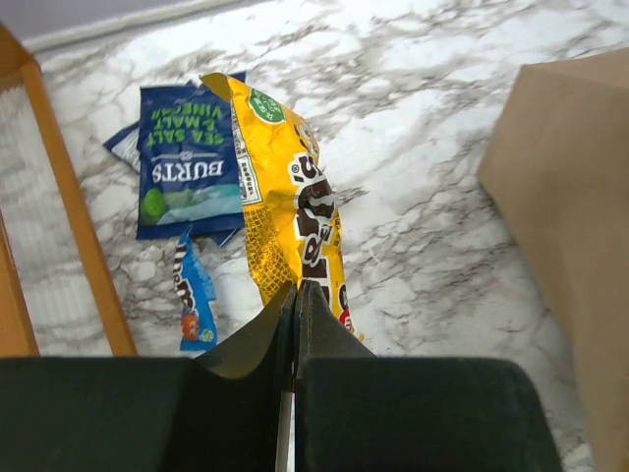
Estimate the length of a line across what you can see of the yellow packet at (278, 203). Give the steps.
True size: about 3.5 cm
Edges: (243, 212), (330, 190)
Size in pixels = sqrt((330 - 243)^2 + (212 - 190)^2) = 90 px
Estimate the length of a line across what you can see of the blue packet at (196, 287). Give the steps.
True size: about 3.4 cm
Edges: (176, 290), (212, 286)
Size in pixels = sqrt((212 - 176)^2 + (290 - 286)^2) = 36 px
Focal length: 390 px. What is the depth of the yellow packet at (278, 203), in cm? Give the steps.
Depth = focal length * true size / size in pixels = 390 * 3.5 / 90 = 15.2 cm
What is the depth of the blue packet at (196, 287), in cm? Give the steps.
Depth = focal length * true size / size in pixels = 390 * 3.4 / 36 = 36.8 cm
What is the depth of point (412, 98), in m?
0.47
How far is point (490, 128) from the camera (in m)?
0.45
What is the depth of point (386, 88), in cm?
47.8
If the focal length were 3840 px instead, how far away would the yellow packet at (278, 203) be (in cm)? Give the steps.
Depth = focal length * true size / size in pixels = 3840 * 3.5 / 90 = 149.3 cm
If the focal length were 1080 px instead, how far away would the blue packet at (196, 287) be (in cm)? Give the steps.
Depth = focal length * true size / size in pixels = 1080 * 3.4 / 36 = 102.0 cm
